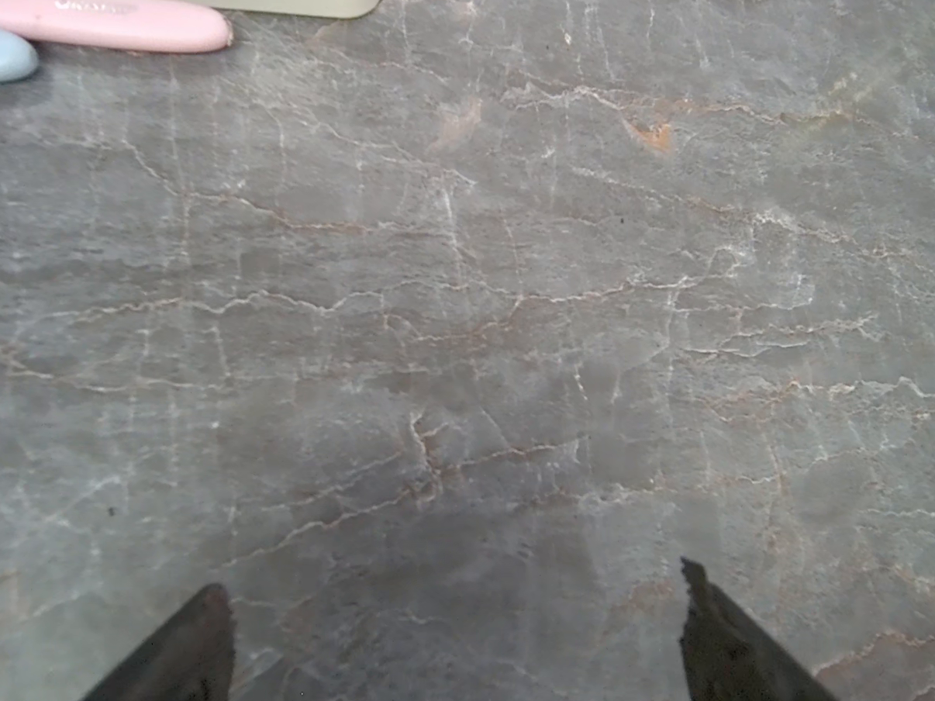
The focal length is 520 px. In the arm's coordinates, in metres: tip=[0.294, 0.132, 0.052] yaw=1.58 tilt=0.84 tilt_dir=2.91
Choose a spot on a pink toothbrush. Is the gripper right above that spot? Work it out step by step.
Pink toothbrush: at (50, 14)
Spot straight below the gripper: (416, 593)
Gap right in the picture ≈ -0.107 m
Gap up in the picture ≈ 0.133 m
Picture right, in the arm's axes = (cos(yaw), sin(yaw)) = (cos(1.58), sin(1.58)) = (-0.009, 1.000)
Picture up, in the arm's axes = (-sin(yaw), cos(yaw)) = (-1.000, -0.009)
Move = gap right × picture right + gap up × picture up = -0.107 × (-0.009, 1.000) + 0.133 × (-1.000, -0.009) = (-0.132, -0.108) m
Target = tip + move = (0.294, 0.132) + (-0.132, -0.108) = (0.162, 0.024) m
Length of the move = √((-0.132)² + (-0.108)²) = 0.171 m
Lined up (within 0.02 m)? 0.171 ≥ 0.02, so no
